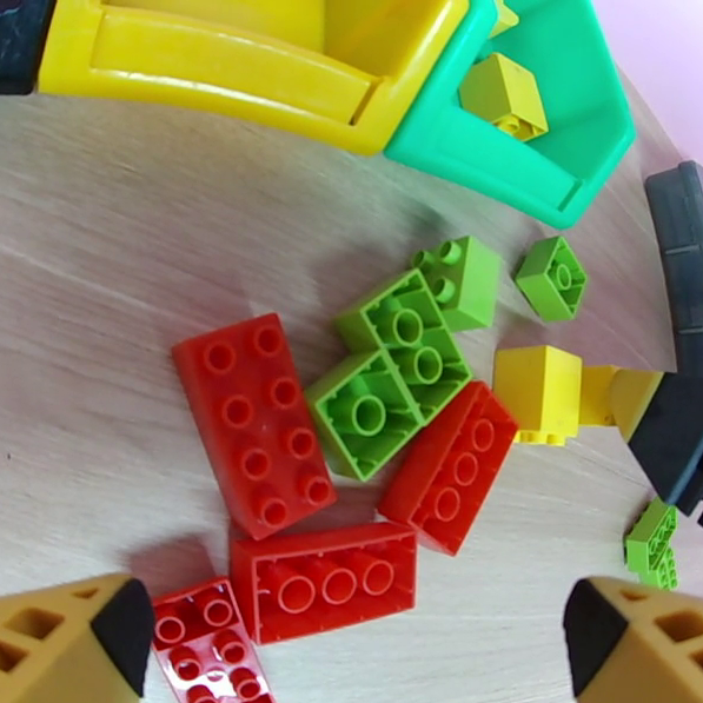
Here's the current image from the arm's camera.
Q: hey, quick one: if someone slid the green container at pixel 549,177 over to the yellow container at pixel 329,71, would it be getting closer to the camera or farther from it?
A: closer
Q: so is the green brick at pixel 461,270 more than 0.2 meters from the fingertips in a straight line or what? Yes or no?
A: no
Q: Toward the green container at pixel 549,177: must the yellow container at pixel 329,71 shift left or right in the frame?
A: right
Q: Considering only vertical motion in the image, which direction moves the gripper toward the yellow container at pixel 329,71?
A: up
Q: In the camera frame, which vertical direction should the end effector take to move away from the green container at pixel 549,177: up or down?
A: down
